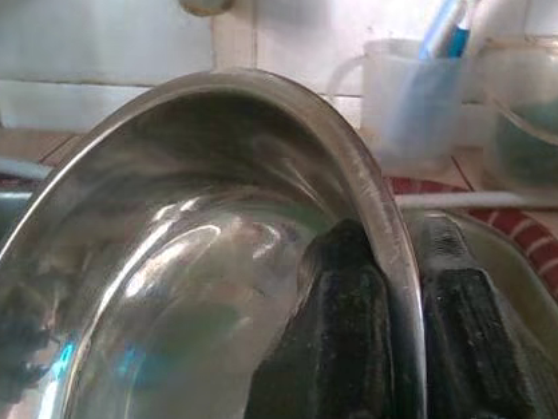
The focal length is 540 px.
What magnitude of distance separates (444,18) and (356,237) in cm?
27.1

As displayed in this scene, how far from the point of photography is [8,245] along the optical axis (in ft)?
0.57

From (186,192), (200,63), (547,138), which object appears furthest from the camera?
(200,63)

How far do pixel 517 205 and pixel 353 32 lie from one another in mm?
167

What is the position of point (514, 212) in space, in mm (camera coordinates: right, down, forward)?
(143, 1, 314)

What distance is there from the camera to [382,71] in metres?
0.34

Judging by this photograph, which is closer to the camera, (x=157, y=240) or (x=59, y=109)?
(x=157, y=240)

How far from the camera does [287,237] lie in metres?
0.15

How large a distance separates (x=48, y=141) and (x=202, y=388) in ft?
1.00

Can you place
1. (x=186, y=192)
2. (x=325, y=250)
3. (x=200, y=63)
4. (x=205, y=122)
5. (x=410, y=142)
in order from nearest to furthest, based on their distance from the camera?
(x=325, y=250), (x=205, y=122), (x=186, y=192), (x=410, y=142), (x=200, y=63)

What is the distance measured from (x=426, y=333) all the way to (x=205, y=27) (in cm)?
35.6

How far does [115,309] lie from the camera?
18.3 cm

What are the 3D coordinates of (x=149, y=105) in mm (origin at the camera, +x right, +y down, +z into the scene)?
(-34, -28, 147)

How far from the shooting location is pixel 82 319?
18.5cm

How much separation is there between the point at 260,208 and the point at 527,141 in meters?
0.21

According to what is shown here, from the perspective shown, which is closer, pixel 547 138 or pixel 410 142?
pixel 547 138

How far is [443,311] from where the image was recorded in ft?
0.22

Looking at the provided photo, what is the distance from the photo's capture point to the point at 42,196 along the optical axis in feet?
0.56

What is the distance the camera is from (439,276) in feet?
0.24

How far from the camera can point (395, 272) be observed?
74mm

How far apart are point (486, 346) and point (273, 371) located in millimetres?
25

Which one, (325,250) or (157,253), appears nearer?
(325,250)

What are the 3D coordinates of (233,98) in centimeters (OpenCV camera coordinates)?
(-1.0, -2.6, 12.7)
